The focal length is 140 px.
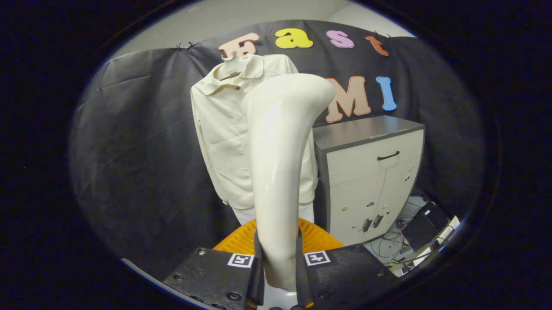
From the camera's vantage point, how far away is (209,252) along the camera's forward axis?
0.062m

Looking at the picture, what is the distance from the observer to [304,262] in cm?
5.9

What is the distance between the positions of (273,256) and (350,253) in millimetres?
58

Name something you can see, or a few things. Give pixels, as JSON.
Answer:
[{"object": "cream collared shirt", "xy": [220, 129]}, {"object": "white cabinet", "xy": [371, 172]}, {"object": "cream garment steamer", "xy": [280, 163]}]

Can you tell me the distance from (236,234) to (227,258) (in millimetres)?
39

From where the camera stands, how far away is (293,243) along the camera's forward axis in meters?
0.089

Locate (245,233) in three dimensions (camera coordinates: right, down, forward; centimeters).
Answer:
(-2.8, 7.0, 10.2)

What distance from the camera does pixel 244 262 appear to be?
0.058m

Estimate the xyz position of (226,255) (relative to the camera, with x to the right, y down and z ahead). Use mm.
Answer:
(-31, 66, 62)

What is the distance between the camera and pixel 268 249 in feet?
0.283

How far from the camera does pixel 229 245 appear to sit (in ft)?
0.267

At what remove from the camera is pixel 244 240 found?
0.301 ft

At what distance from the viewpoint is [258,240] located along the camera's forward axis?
0.092 metres

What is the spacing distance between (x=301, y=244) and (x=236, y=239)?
5.0 centimetres
